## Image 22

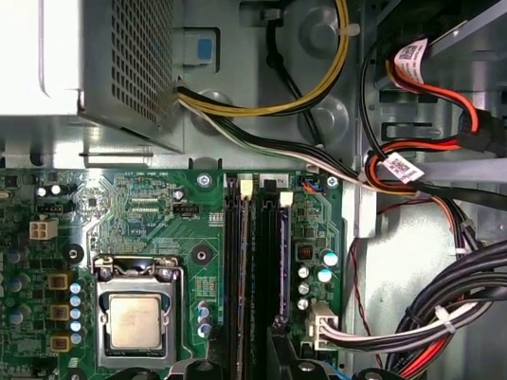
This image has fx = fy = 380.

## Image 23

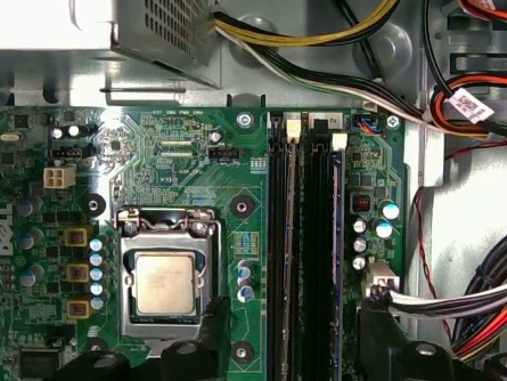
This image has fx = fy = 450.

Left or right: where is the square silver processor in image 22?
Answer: left
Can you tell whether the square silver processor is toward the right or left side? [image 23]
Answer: left
